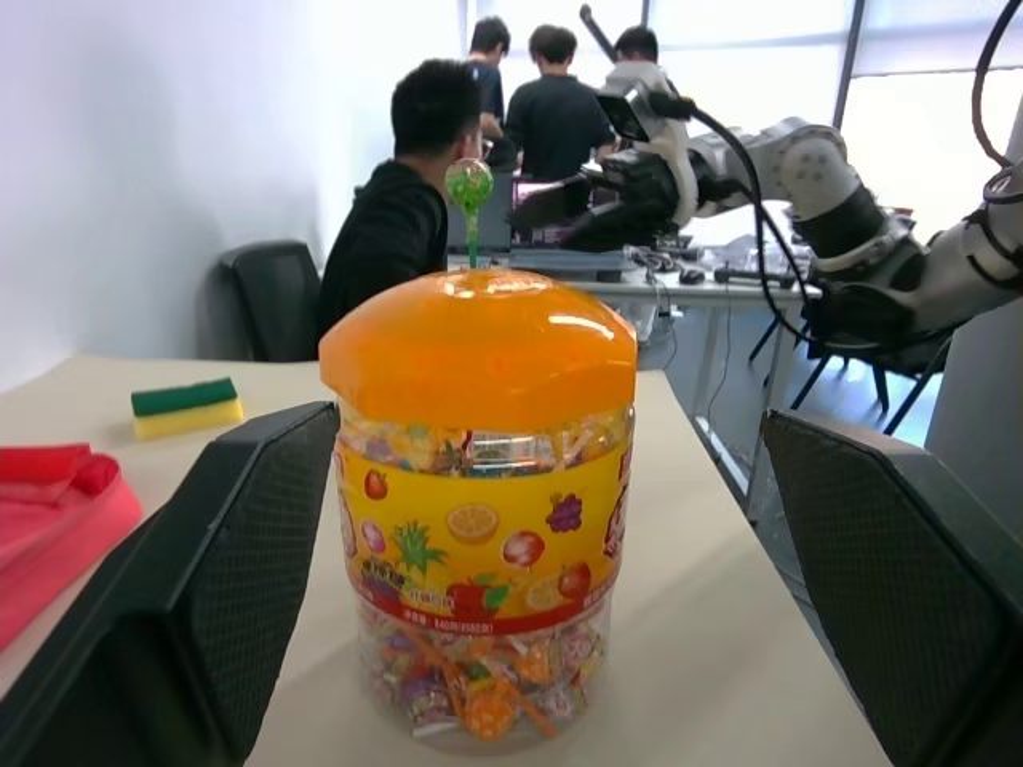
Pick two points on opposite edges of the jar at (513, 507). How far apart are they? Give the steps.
Actual size ≈ 12.4 cm
Edge pixels: (341, 529), (626, 494)
Size in the image = √((626 − 341)² + (529 − 494)²) = 287 px
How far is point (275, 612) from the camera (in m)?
0.074
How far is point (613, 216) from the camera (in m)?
0.418
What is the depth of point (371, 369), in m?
0.242
